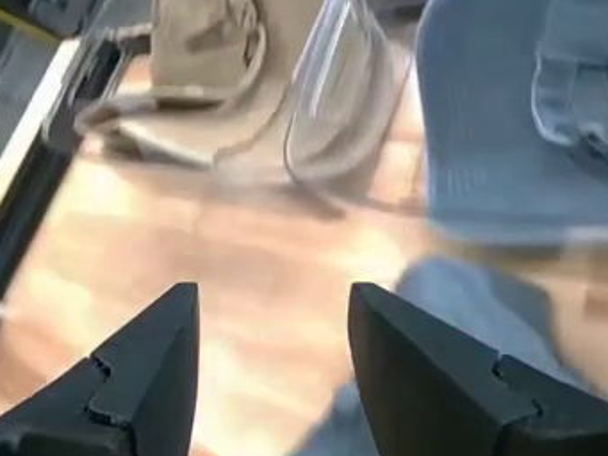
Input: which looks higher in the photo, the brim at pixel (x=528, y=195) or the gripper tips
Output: the brim at pixel (x=528, y=195)
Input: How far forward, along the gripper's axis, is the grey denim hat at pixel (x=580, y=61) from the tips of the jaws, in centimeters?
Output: 18.9 cm
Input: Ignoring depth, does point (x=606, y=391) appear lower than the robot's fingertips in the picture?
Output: yes
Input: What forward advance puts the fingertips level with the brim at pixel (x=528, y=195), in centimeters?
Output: 16.3 cm
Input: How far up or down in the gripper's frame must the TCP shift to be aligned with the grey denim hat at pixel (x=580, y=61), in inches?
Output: up 1.0 in
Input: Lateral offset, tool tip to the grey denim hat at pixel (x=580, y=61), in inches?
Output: right 6.2 in
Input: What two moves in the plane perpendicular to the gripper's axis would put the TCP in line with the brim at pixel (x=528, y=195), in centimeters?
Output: right 13.1 cm and down 3.5 cm
